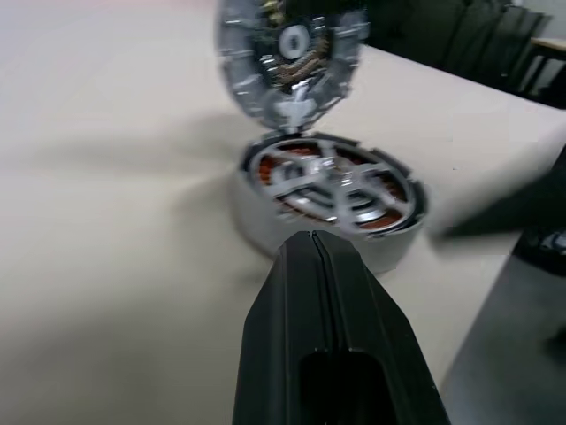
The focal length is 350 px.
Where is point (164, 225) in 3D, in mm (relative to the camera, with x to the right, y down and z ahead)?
(-52, 5, 152)

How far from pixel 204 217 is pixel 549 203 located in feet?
0.424

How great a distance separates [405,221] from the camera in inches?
6.09

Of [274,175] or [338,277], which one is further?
[274,175]

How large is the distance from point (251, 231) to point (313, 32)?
3.99 inches

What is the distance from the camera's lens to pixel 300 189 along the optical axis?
159 millimetres

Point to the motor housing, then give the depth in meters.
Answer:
(330, 199), 0.157 meters

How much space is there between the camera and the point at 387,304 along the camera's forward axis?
0.224 feet

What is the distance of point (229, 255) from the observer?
146mm

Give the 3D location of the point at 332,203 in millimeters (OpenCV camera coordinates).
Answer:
(23, -5, 155)

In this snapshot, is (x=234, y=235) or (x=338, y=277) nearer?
(x=338, y=277)

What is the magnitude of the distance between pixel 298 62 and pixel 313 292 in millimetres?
139

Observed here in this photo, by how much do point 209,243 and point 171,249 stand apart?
0.63 inches

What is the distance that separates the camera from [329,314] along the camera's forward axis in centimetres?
6.1

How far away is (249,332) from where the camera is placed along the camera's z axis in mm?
67

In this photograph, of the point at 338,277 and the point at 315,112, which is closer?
the point at 338,277

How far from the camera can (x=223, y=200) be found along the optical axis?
17.6 cm

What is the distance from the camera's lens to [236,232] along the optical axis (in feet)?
0.520

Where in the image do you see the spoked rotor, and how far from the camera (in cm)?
(332, 178), 17.2 cm
